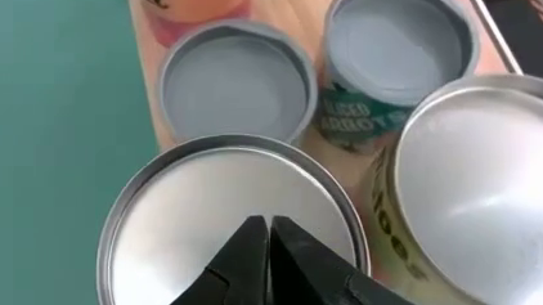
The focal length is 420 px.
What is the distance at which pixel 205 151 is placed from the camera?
12.0 centimetres

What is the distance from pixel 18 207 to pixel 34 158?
0.046 m

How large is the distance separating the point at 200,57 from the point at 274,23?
0.084m

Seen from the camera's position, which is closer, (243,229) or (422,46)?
(243,229)

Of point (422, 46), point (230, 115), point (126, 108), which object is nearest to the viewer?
point (230, 115)

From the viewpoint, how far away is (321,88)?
193mm

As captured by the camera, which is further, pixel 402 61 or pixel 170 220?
pixel 402 61

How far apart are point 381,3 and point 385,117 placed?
0.174 ft

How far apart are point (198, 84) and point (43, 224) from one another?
251mm

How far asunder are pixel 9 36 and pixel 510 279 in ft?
1.522

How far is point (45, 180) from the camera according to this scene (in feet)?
1.154

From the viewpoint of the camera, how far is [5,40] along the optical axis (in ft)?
1.323

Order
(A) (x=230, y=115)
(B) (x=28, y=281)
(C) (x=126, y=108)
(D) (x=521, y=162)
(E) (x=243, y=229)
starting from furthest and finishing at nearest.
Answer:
1. (C) (x=126, y=108)
2. (B) (x=28, y=281)
3. (A) (x=230, y=115)
4. (D) (x=521, y=162)
5. (E) (x=243, y=229)

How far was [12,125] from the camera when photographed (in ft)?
1.214

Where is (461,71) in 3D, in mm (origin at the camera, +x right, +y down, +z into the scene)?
(77, -33, 178)

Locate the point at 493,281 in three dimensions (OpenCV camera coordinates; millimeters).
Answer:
(56, 32, 108)

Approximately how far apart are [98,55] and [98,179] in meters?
0.128

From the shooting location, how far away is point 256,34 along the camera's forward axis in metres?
0.177

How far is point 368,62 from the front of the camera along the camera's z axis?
7.07 inches

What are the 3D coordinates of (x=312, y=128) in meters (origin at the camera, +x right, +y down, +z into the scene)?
(0.020, -0.012, 0.222)

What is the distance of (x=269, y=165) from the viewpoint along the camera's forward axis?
120 mm

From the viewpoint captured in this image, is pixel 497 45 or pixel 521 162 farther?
pixel 497 45

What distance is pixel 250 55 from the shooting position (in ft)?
0.582
